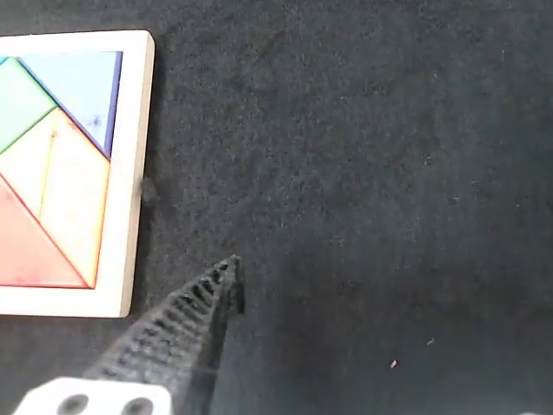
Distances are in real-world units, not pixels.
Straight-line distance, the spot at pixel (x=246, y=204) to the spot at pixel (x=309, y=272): 0.036 metres.
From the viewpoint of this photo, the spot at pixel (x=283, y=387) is 0.140 metres away.
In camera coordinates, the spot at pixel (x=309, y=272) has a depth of 0.147 metres.
